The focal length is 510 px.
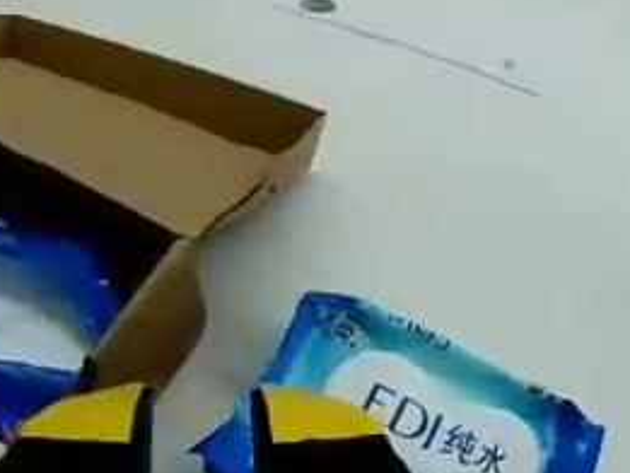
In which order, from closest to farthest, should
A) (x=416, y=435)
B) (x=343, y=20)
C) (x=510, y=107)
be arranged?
(x=416, y=435)
(x=510, y=107)
(x=343, y=20)

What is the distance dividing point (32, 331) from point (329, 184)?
0.702 ft

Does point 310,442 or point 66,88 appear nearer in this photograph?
point 310,442

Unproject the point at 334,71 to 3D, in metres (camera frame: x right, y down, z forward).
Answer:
(0.020, -0.144, 0.432)

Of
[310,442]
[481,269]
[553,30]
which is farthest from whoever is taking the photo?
[553,30]

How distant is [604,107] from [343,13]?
29.6cm

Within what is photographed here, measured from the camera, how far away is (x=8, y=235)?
222mm

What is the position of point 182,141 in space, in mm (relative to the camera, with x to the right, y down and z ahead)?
(-83, -60, 309)

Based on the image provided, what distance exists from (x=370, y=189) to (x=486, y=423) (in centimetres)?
18.1

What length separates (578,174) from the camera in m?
0.382

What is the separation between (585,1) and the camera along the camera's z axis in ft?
2.070

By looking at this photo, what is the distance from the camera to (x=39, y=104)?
290mm

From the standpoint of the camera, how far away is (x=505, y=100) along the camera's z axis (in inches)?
17.14

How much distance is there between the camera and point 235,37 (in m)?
0.454

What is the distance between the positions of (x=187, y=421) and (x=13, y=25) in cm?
36.6

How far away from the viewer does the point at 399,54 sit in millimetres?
462

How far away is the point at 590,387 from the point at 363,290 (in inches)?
6.20

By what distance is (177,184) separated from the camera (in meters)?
0.244

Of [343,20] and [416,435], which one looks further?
[343,20]

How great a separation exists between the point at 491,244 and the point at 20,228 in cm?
28.5

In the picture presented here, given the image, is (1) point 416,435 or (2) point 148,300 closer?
(2) point 148,300

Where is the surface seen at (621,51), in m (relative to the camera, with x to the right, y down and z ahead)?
(0.411, -0.211, 0.542)

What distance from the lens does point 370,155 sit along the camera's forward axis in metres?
0.367
